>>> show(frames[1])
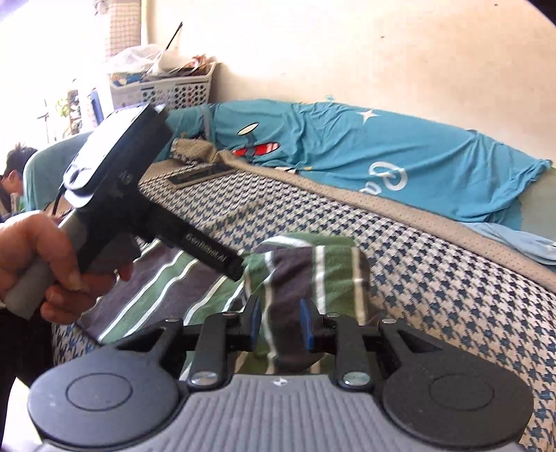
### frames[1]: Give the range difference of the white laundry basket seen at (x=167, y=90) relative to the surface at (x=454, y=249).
352 mm

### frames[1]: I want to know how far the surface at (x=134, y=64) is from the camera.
570 mm

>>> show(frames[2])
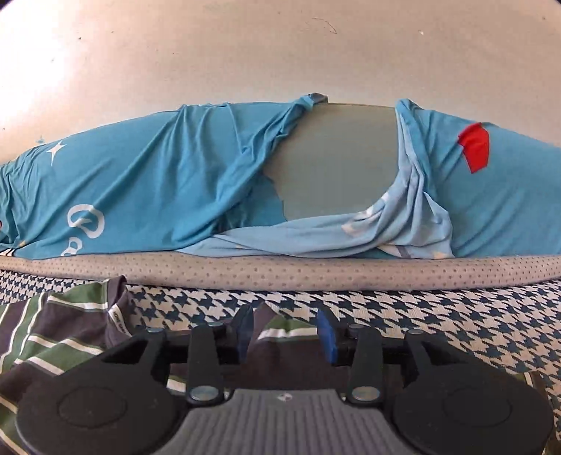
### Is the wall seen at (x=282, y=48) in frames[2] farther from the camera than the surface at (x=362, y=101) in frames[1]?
no

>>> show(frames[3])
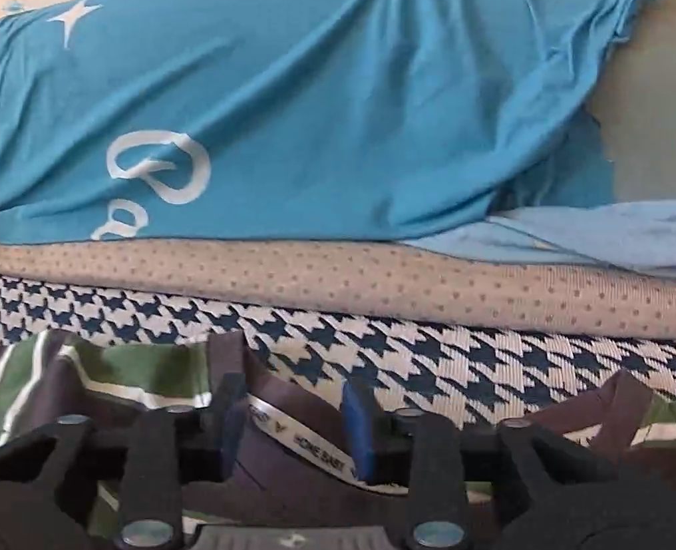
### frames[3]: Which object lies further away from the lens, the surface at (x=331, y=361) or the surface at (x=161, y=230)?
the surface at (x=161, y=230)

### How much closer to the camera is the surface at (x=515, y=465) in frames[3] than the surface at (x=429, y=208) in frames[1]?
299 mm

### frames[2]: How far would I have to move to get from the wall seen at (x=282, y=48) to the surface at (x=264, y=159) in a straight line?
171 mm

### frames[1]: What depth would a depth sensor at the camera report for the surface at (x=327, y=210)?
432 mm

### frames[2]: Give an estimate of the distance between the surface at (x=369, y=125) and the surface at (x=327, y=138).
47 mm

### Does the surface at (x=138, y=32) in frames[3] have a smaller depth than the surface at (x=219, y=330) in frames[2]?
no

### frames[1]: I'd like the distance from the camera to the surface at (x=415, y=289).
266 mm

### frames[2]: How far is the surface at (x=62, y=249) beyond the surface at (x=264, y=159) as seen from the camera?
39 mm

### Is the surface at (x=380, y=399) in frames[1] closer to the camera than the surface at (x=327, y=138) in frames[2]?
yes

